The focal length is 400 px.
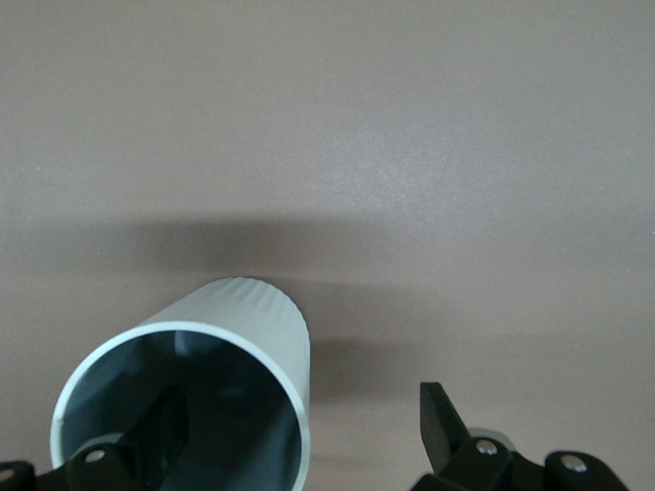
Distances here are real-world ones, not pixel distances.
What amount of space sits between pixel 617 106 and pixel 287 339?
0.205 metres

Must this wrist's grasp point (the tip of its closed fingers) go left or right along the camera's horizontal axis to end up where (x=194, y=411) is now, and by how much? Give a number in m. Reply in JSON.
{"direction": "left", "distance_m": 0.057}

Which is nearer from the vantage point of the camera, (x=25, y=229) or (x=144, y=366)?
(x=144, y=366)

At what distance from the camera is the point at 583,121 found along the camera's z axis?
0.205m

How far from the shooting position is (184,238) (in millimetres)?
209

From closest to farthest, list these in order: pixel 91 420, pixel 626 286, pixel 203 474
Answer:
pixel 91 420 → pixel 203 474 → pixel 626 286

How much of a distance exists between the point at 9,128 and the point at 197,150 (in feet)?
0.315

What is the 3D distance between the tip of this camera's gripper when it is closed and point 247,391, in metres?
0.064

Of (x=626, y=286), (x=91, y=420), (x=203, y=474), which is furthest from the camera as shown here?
(x=626, y=286)

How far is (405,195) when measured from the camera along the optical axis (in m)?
0.208

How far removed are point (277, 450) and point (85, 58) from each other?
21.0 centimetres

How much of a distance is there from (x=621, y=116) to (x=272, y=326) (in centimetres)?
20.8

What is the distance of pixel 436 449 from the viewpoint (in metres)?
0.124

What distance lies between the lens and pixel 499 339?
21.8cm

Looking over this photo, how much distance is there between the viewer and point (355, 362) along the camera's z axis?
0.718 feet

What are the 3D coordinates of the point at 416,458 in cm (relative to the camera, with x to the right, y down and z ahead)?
(4.9, 12.2, 22.6)

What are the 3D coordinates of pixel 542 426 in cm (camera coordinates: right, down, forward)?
(12.2, 10.3, 22.5)

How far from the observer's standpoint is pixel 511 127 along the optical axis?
0.672 feet

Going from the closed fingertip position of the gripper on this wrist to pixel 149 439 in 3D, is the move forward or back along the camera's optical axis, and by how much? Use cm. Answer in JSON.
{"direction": "back", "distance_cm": 4.4}

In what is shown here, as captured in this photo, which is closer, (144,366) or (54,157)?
(144,366)

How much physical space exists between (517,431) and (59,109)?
30.3 cm

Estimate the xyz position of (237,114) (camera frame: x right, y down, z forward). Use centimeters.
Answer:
(-4.7, -6.8, 20.2)

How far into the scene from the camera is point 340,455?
22.5 centimetres

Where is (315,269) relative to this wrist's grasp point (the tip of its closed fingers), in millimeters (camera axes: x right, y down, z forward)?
(3, -48, 48)

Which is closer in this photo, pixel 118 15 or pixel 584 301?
pixel 118 15

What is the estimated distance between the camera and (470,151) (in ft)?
0.676
